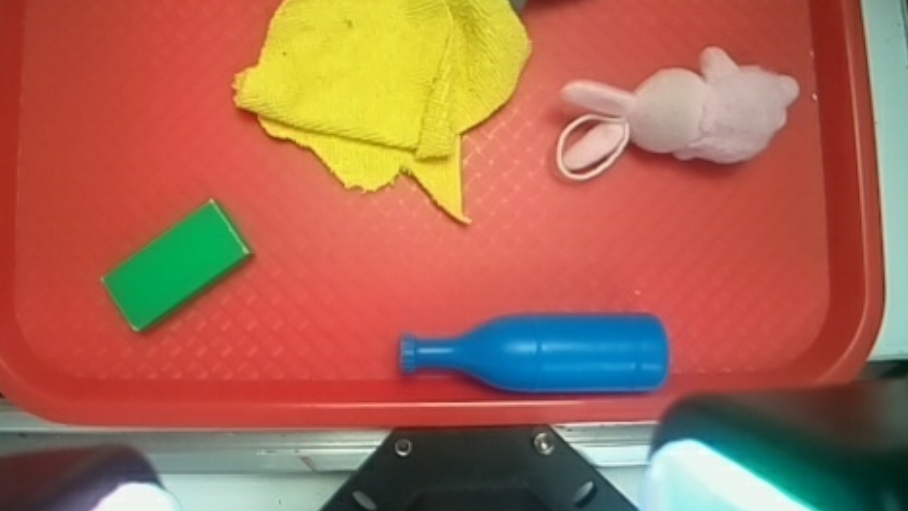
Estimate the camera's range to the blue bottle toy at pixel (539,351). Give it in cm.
26.6 cm
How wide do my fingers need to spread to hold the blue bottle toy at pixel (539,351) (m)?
0.033 m
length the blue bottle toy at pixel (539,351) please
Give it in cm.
11.2 cm
